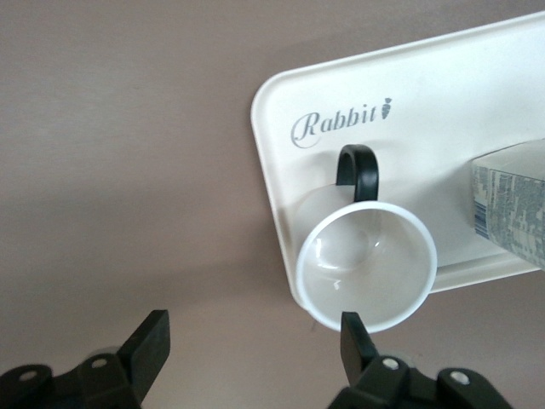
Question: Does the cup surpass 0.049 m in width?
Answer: Yes.

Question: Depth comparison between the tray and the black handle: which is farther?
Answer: The tray.

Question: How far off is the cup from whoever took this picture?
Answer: 0.305 m.

